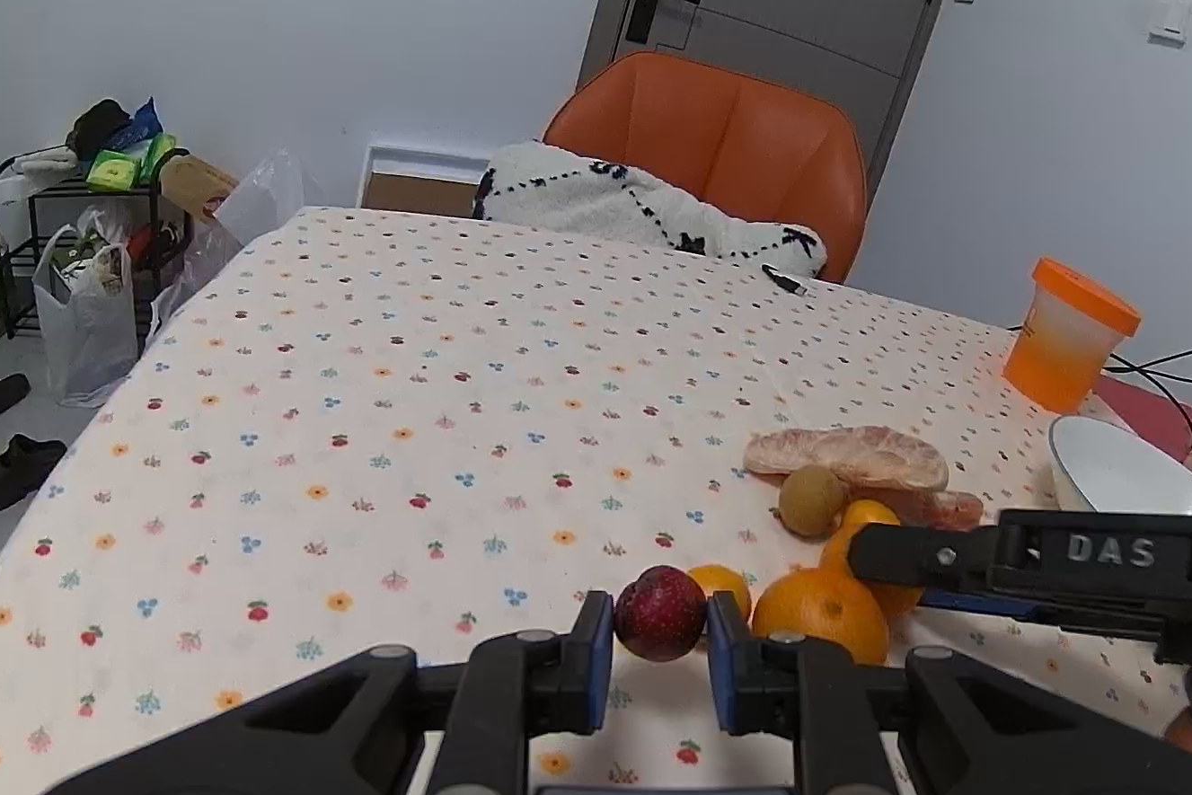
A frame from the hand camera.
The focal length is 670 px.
The dark red fruit at column 662, row 609: how wide? Give it in inches.
Answer: 0.9 inches.
